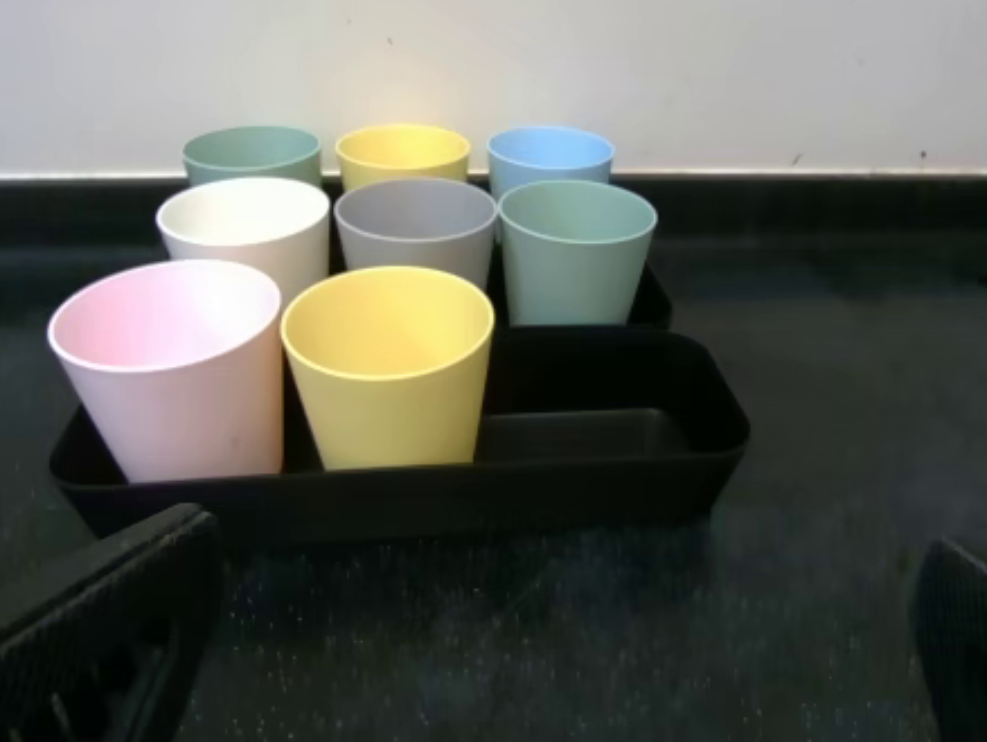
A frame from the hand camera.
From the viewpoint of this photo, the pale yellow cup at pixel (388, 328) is 11.6 in away.
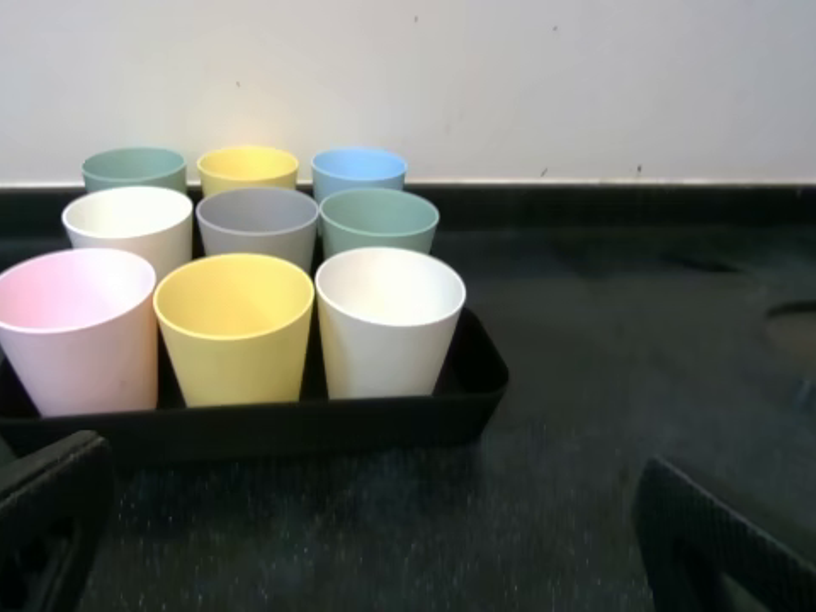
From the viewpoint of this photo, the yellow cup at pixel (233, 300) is 11.6 in away.
